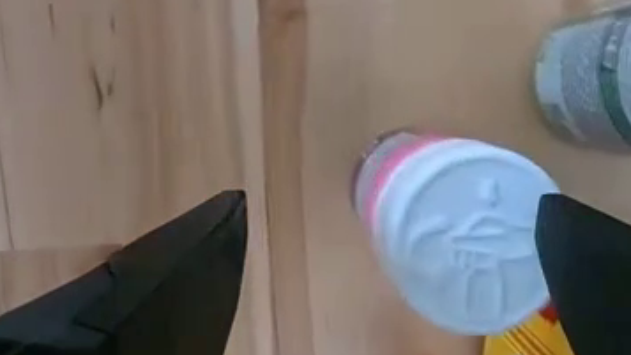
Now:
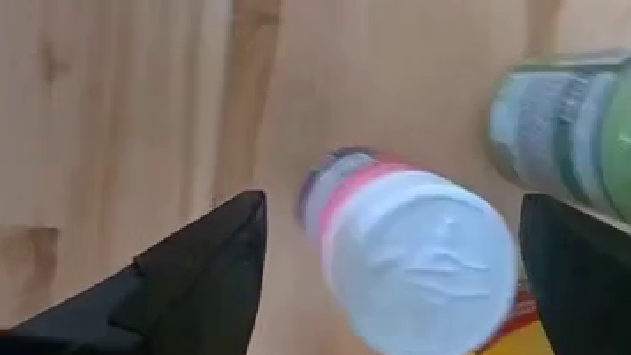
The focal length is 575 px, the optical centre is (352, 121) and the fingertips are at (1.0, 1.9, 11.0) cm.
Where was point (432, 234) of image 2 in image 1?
[473, 198]
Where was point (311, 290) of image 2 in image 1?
[377, 276]
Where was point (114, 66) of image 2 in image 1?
[155, 82]
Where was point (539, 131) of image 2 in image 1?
[584, 84]
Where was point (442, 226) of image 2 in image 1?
[483, 189]
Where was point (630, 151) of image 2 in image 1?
out of view
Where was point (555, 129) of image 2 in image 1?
[600, 78]
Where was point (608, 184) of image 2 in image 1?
out of view
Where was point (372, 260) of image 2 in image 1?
[413, 234]
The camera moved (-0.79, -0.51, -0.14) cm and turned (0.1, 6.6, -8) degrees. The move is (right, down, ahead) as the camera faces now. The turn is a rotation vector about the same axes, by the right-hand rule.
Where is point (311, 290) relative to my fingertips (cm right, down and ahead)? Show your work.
Same point in image 1: (377, 276)
Lens distortion: small
With the camera's turn undone = (377, 276) rotated by (-0.1, -6.6, 8) degrees = (289, 275)
Shift in x = 289 - 311 = -22 px
Pixels from centre = 289 - 352 = -63 px
Depth = (focal length * move right - pixels from centre * move ahead) / shift = (575 * (-0.79) - (-63) * (-0.14)) / (-22) = (-454.25 - 8.82) / (-22) = -463.07 / (-22) = 21.0 cm
Right of the camera = (x - centre x) * depth / focal length = (311 - 352) * 21.0 / 575 = -1.5 cm
Down from the camera = (y - centre y) * depth / focal length = (290 - 121) * 21.0 / 575 = 6.2 cm
Offset = (right, down, depth) - fingertips = (-1.5, 6.2, 21.0) - (1.0, 1.9, 11.0) = (-2.5, 4.3, 10.0) cm
If I closed now, would that point be between the fingertips? no
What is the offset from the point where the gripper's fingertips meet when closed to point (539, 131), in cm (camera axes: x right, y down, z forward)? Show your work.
Same point in image 1: (584, 84)
Lens distortion: small
With the camera's turn undone = (584, 84) rotated by (-0.1, -6.6, 8) degrees = (513, 113)
Shift in x = 513 - 539 = -26 px
Pixels from centre = 513 - 352 = 161 px
Depth = (focal length * move right - pixels from centre * move ahead) / shift = (575 * (-0.79) - 161 * (-0.14)) / (-26) = (-454.25 - (-22.54)) / (-26) = -431.71 / (-26) = 16.6 cm
Right of the camera = (x - centre x) * depth / focal length = (539 - 352) * 16.6 / 575 = 5.4 cm
Down from the camera = (y - centre y) * depth / focal length = (131 - 121) * 16.6 / 575 = 0.3 cm
Offset = (right, down, depth) - fingertips = (5.4, 0.3, 16.6) - (1.0, 1.9, 11.0) = (4.4, -1.6, 5.6) cm
If I closed now, would that point be between the fingertips? no
